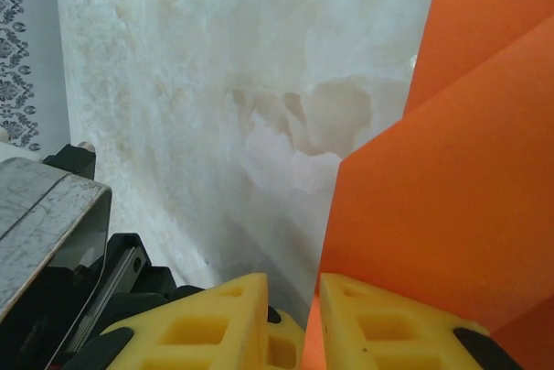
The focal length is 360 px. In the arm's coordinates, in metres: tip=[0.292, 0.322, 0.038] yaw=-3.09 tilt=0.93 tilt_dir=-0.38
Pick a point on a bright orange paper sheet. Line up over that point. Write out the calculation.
Bright orange paper sheet: at (458, 210)
Spot straight below the gripper: (364, 261)
Gap right in the picture ≈ 0.034 m
Gap up in the picture ≈ 0.025 m
Picture right, in the arm's axes = (cos(yaw), sin(yaw)) = (cos(-3.09), sin(-3.09)) = (-0.999, -0.052)
Picture up, in the arm's axes = (-sin(yaw), cos(yaw)) = (0.052, -0.999)
Move = gap right * picture right + gap up * picture up = 0.034 * (-0.999, -0.052) + 0.025 * (0.052, -0.999) = (-0.033, -0.027) m
Goal = tip + move = (0.292, 0.322) + (-0.033, -0.027) = (0.259, 0.295) m
Length of the move = sqrt((-0.033)^2 + (-0.027)^2) = 0.043 m
Lined up before the move (within 0.02 m)? 0.043 >= 0.02, so no
